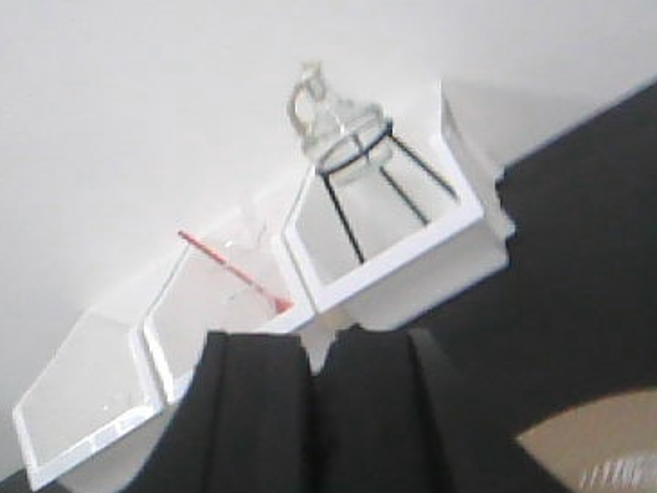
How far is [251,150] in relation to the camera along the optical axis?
0.900 metres

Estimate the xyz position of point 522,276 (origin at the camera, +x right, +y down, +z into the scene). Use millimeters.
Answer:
(142, 21, 661)

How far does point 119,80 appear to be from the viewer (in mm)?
884

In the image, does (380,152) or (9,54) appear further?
(9,54)

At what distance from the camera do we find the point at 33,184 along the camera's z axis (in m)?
0.942

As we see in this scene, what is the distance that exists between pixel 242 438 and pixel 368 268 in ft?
1.951

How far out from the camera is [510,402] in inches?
21.30

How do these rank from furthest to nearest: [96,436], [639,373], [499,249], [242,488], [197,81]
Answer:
1. [197,81]
2. [96,436]
3. [499,249]
4. [639,373]
5. [242,488]

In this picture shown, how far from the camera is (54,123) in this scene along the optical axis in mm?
912

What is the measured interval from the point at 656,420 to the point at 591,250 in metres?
0.269

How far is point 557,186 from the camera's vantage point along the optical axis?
0.754 meters

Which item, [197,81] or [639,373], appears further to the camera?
[197,81]

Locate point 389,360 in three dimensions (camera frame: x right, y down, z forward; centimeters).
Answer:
(0.7, 1.4, 10.8)

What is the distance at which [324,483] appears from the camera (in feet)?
0.299

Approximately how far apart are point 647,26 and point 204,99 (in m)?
0.426

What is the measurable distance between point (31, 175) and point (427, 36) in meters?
0.439

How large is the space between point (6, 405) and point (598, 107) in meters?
0.740

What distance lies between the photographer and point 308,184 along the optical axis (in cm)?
81.2

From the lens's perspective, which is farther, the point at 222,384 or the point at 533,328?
the point at 533,328

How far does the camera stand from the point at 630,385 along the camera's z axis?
48.0cm

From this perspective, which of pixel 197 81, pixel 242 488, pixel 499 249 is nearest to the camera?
pixel 242 488

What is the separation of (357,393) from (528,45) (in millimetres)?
773

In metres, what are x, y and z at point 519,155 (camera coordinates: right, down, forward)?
(0.187, -0.089, 0.870)
